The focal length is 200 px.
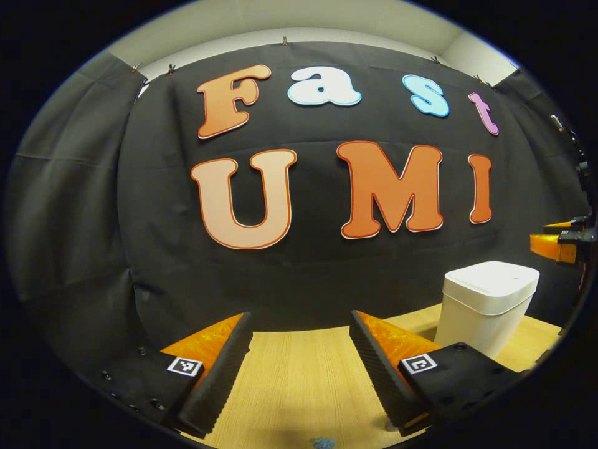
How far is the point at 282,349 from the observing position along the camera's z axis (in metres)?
0.491

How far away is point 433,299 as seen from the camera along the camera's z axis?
56.1cm

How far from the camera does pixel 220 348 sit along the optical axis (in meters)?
0.083

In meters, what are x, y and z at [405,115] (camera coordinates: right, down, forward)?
(0.349, -0.406, 0.492)

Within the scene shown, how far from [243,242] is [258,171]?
0.240 m

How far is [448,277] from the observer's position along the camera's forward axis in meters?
0.338

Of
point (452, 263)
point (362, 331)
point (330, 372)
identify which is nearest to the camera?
point (362, 331)

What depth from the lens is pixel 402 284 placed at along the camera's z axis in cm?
56.3

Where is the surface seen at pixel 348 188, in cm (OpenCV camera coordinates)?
(13.9, -11.6, 53.8)

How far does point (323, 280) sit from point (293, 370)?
0.316 metres

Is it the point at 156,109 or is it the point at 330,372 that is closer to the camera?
the point at 330,372

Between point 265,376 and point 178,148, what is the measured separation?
2.862ft

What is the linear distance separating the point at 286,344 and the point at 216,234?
0.452 meters

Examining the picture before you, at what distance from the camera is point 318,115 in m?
0.528

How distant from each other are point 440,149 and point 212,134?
74.7cm

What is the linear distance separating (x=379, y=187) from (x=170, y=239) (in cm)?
68.9

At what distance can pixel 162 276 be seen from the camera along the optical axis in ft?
1.805

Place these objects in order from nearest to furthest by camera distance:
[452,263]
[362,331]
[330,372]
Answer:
[362,331]
[330,372]
[452,263]

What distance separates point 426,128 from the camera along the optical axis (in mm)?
477

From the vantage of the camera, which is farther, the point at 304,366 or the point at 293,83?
the point at 293,83

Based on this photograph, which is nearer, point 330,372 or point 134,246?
point 330,372

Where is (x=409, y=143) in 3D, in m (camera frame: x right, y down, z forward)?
(0.343, -0.288, 0.503)

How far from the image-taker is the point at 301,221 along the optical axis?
557 millimetres
